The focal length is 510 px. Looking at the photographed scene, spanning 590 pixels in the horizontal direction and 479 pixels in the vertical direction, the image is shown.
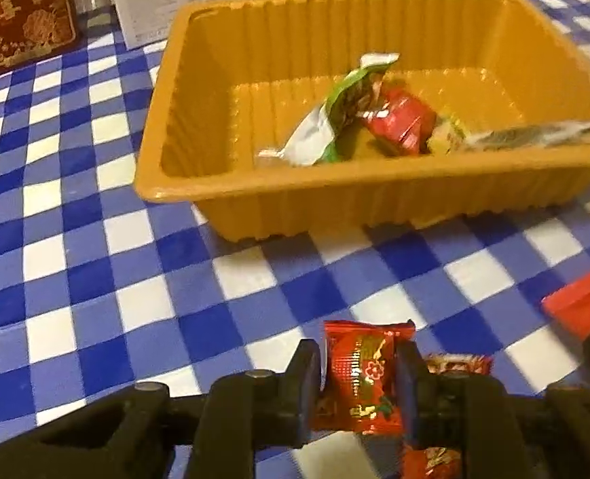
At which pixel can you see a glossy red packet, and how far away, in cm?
(401,121), 29.1 cm

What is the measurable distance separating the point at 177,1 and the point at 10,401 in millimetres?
368

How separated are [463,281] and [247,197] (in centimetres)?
11.7

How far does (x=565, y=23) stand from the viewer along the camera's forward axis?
17.95 inches

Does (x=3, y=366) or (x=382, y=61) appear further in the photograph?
(x=382, y=61)

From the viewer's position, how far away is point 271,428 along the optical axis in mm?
96

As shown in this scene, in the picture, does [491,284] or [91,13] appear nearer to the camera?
[491,284]

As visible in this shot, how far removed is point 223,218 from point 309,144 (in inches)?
3.17

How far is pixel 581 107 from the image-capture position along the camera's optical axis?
27.8 cm

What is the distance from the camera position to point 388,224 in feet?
0.917

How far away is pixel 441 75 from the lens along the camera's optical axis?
381mm

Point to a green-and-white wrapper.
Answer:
(337, 115)

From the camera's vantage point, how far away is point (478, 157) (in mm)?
218

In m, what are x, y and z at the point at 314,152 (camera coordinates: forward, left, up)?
(0.297, -0.011, 0.051)

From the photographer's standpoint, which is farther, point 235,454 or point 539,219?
point 539,219

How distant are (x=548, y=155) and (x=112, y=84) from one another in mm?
342

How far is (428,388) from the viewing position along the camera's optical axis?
103 millimetres

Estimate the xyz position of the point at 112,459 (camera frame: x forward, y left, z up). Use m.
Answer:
(0.069, 0.029, -0.033)

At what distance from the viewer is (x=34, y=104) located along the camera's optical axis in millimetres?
388
